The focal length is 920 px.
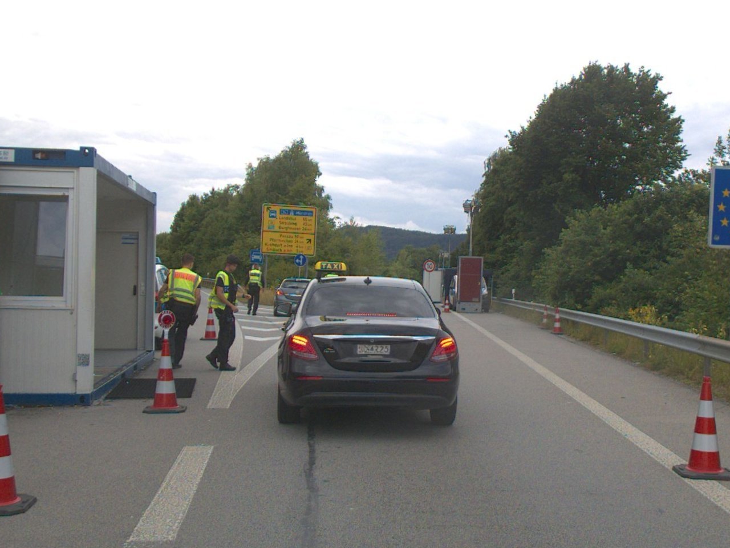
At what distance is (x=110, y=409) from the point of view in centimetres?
1049

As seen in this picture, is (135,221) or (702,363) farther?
(135,221)

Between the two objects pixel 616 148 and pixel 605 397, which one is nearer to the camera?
pixel 605 397

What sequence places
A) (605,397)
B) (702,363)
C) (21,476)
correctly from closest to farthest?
(21,476)
(605,397)
(702,363)

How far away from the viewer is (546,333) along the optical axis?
2734 cm

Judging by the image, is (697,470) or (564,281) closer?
(697,470)

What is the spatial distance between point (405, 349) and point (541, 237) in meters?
39.6

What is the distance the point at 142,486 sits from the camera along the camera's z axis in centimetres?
668

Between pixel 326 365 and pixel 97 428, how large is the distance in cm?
247

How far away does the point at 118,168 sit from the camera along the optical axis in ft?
39.0

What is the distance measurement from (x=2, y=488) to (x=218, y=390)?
620 cm

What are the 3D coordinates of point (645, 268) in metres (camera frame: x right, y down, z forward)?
(8.51, -0.15, 27.65)

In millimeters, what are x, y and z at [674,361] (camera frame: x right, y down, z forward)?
(5360, 1446, 15736)

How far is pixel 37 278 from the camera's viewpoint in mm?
16242

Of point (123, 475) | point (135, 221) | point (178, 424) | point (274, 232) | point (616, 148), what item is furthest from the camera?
point (274, 232)

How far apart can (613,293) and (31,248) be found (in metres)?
16.8

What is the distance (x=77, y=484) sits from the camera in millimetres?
6584

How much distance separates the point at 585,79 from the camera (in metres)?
47.3

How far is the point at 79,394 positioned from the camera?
1053cm

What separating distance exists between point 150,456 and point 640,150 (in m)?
40.5

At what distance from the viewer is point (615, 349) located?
67.7 ft

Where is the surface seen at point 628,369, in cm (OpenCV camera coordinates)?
(469, 161, 1620)

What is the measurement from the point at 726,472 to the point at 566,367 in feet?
29.3
